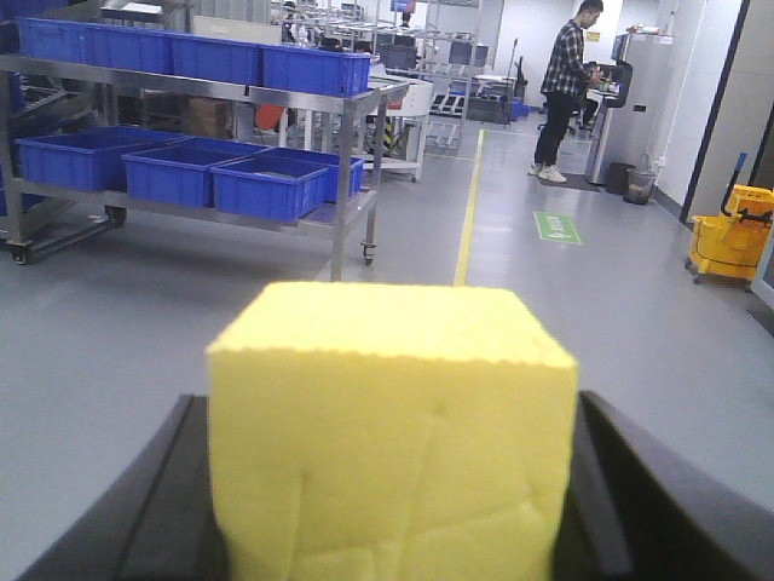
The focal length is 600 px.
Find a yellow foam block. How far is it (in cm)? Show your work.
Location: (393, 436)
Opposite edges: (208, 431), (572, 431)
Apparent size = 572 - 208 = 364 px
Physical size ~ 4.7 cm
Depth = focal length * physical size / apparent size = 600 * 4.7 / 364 = 7.7 cm
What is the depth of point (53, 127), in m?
2.75
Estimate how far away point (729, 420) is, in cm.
202.3
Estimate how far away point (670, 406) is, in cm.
204.8
